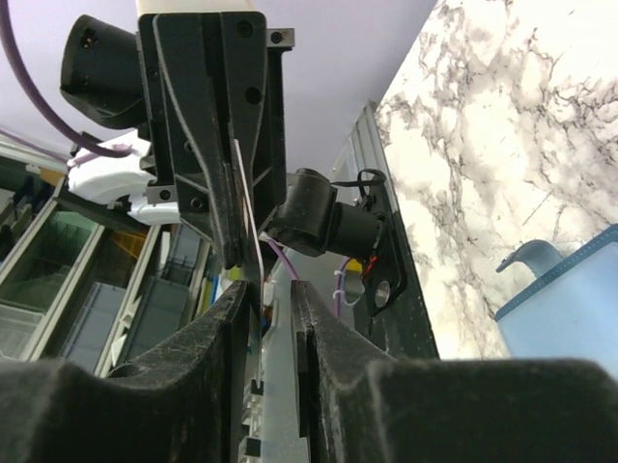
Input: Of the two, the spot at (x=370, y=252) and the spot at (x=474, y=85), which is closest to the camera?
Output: The spot at (x=474, y=85), I think.
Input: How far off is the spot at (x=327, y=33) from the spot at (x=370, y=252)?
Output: My estimate is 0.350 m.
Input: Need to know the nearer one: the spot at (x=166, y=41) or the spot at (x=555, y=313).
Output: That's the spot at (x=166, y=41).
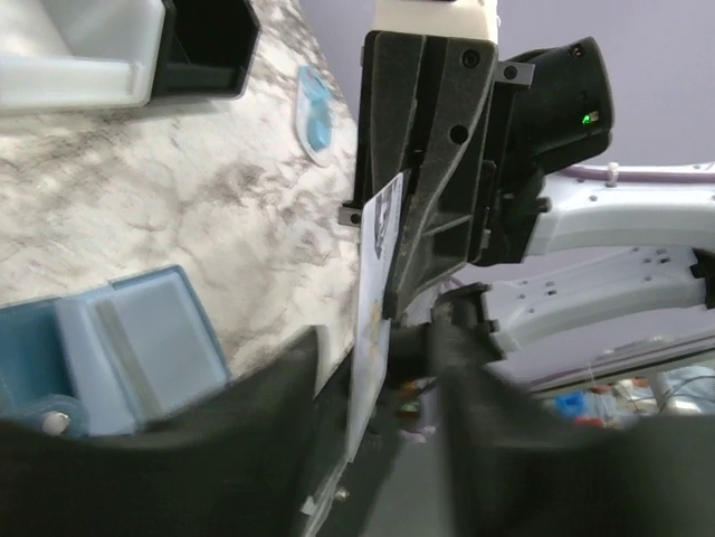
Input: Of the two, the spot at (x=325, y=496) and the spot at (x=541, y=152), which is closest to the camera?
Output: The spot at (x=541, y=152), I think.
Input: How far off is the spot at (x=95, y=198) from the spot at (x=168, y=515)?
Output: My estimate is 0.311 m.
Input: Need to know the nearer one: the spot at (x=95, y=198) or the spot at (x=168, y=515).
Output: That's the spot at (x=168, y=515).
